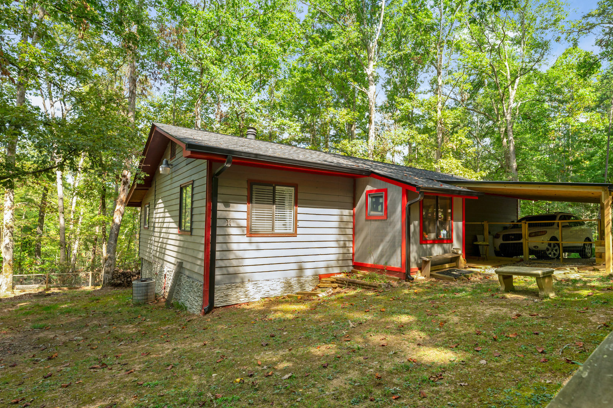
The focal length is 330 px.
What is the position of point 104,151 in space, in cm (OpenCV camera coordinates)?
(-600, -155, 1045)

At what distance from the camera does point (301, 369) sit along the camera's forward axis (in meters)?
4.43

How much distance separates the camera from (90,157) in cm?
1031

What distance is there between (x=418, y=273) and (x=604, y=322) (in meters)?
4.80

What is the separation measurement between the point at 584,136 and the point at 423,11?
13.9 m

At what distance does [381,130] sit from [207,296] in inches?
879

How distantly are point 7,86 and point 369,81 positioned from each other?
642 inches

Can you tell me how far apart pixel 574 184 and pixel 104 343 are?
11768 millimetres

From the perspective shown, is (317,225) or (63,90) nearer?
(317,225)

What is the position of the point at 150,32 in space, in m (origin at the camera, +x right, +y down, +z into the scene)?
(-6.92, -7.71, 15.61)

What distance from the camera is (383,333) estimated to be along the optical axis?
5348 millimetres

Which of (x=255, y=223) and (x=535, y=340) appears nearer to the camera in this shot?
(x=535, y=340)

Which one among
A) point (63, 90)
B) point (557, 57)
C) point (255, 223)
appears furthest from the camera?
point (557, 57)

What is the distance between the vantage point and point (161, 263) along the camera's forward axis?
40.0 feet

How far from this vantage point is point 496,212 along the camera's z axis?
15.1 metres

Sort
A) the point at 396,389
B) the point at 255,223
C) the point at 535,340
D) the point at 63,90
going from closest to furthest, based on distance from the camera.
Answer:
the point at 396,389
the point at 535,340
the point at 255,223
the point at 63,90

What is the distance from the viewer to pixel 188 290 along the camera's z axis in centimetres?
908

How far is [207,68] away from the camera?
64.4 feet

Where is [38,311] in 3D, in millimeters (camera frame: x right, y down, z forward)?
(-7928, 3243, 10527)

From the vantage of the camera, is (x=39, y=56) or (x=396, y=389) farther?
(x=39, y=56)

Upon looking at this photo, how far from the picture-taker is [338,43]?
20.7 metres

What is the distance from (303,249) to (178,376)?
508cm

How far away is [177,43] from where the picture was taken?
20.4 meters
